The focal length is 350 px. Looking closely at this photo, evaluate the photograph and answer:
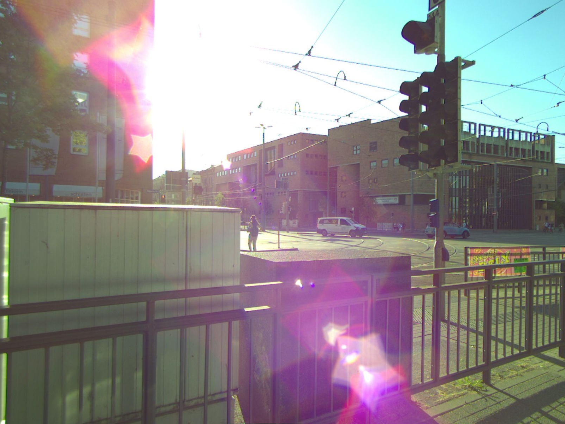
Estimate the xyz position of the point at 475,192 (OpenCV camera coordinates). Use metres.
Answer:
(36.02, -3.43, 66.82)

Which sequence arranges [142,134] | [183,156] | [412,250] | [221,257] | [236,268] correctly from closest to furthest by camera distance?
[236,268], [221,257], [412,250], [142,134], [183,156]

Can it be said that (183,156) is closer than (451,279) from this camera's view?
No

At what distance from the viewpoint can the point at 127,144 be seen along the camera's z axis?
86.3 ft

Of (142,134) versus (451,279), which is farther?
(142,134)

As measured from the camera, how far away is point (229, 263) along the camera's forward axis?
11.5 m

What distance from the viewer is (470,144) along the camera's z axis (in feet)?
232

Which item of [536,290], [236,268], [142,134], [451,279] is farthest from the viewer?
[142,134]

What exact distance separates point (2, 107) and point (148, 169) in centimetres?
1588

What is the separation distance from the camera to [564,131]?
53.6ft

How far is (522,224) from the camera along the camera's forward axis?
7277 cm

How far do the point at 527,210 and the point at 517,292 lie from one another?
275 feet

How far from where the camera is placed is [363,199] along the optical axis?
63973 millimetres

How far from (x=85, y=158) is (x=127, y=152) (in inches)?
116

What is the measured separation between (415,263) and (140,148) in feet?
73.3

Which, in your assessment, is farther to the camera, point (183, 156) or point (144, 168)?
point (183, 156)

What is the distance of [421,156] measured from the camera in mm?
5081

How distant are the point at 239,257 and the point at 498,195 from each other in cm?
6927

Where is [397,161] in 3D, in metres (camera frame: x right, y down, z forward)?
(1.82, -0.77, 5.63)

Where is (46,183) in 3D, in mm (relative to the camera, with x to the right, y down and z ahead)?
(-16379, -1883, 23474)

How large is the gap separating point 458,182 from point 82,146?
2498 inches

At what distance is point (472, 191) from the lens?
2631 inches

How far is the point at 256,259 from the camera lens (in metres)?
13.0
